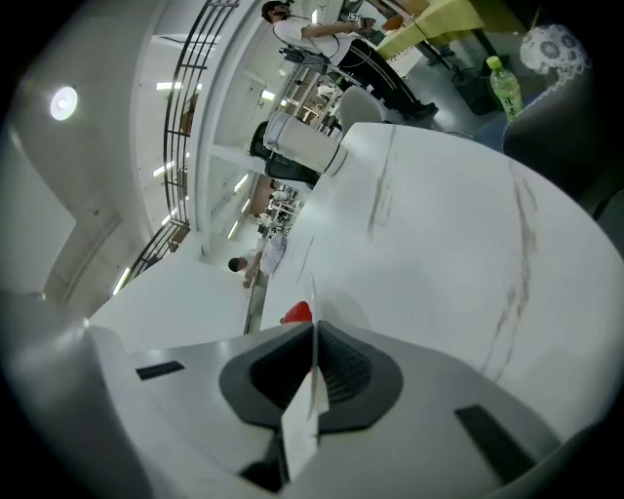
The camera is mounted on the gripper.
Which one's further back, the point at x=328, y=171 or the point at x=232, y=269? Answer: the point at x=232, y=269
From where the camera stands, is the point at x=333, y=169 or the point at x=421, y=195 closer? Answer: the point at x=421, y=195
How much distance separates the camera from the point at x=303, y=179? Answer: around 1147 millimeters
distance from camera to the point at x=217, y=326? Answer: around 1379 millimeters
